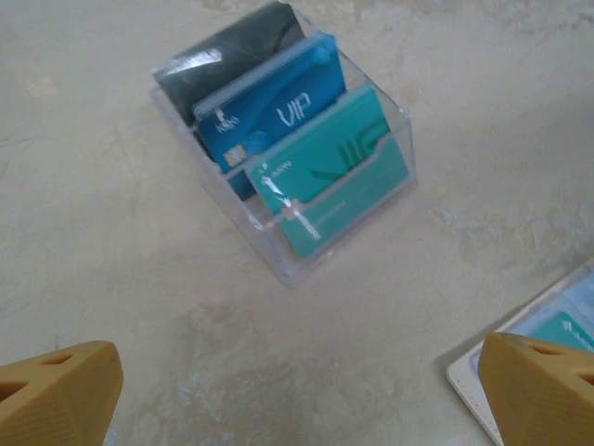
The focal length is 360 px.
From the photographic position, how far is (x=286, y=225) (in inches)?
7.55

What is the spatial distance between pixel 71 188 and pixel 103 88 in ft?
0.313

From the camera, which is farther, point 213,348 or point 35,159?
point 35,159

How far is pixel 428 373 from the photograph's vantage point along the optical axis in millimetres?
180

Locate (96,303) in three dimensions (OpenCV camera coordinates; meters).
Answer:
(-0.115, 0.048, 0.210)

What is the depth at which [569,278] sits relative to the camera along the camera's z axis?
7.59 inches

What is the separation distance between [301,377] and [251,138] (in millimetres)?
128

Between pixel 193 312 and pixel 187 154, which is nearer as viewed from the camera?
pixel 193 312

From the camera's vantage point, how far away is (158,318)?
20.3 cm

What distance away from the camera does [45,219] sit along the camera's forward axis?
239mm

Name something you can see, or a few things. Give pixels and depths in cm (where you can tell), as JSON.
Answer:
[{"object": "clear box", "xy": [348, 218]}, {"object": "dark card", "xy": [224, 56], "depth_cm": 19.7}, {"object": "blue card", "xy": [279, 106], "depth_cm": 19.8}]

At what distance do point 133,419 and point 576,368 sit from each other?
0.623 feet

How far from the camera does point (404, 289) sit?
200mm

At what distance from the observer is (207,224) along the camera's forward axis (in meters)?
0.228

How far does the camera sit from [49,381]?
0.071 m

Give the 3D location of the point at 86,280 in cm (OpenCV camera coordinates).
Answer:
(-12.5, 3.6, 21.7)

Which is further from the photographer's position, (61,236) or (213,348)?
(61,236)

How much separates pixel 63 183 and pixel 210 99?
5.61 inches
